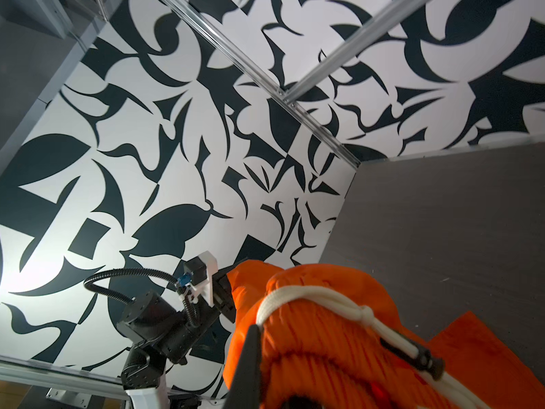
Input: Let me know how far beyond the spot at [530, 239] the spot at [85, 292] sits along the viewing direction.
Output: 217 millimeters.
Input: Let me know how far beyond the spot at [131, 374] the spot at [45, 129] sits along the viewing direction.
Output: 203 millimeters.
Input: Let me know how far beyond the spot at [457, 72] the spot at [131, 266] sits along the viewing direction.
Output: 195 millimeters.
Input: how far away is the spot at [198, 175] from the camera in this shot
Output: 761 millimeters or so.
